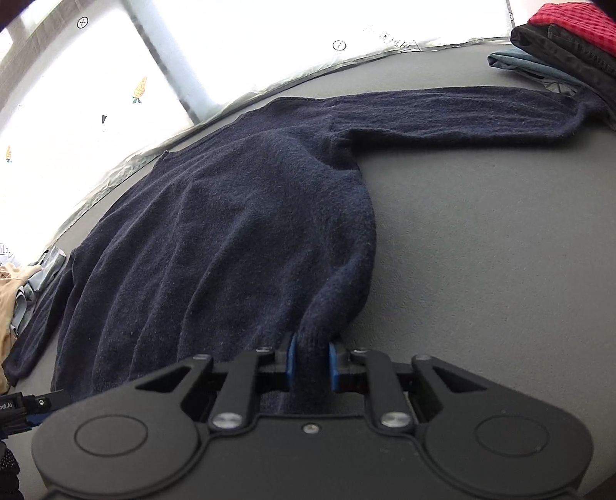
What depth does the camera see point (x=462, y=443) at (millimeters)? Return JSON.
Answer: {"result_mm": 44}
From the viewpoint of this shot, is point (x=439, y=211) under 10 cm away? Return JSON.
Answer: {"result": false}
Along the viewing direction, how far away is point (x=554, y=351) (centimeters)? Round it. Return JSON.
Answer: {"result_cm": 12}
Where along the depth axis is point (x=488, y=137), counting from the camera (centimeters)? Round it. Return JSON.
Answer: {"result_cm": 23}
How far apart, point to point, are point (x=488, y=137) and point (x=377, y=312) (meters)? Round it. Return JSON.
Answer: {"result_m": 0.22}
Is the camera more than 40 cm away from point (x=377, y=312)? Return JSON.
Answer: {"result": false}
